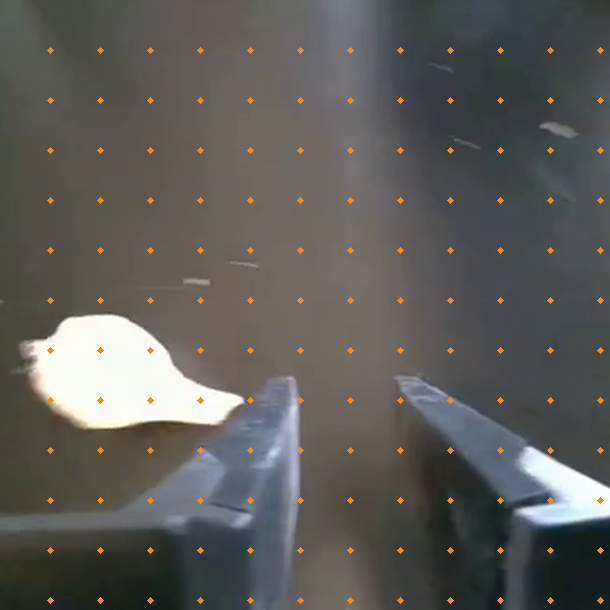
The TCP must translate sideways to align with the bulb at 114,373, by 7.7 centimeters left.
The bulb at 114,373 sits 19.3 centimeters from the camera.
